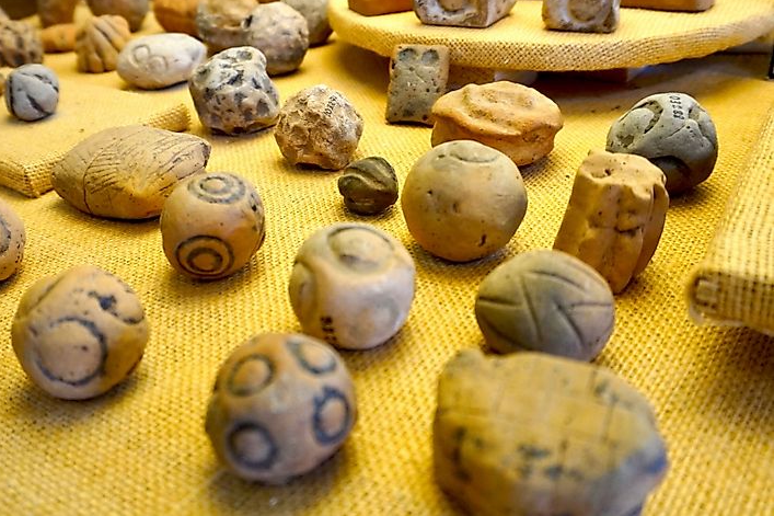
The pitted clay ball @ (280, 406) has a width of 1.4 inches.
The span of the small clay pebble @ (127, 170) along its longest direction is 2.1 inches.
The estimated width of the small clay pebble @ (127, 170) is 1.2 inches.
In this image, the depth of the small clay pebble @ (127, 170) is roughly 13.8 inches.
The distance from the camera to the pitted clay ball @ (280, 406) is 9.3 inches.
